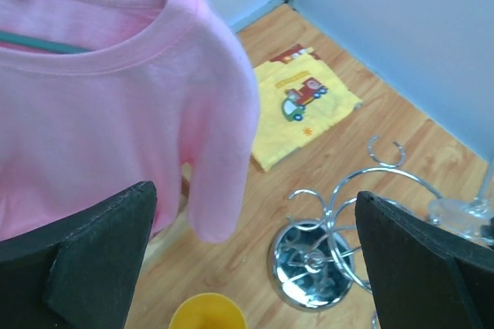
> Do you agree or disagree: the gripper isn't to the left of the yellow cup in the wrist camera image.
agree
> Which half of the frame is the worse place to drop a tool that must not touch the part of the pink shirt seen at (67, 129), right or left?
left
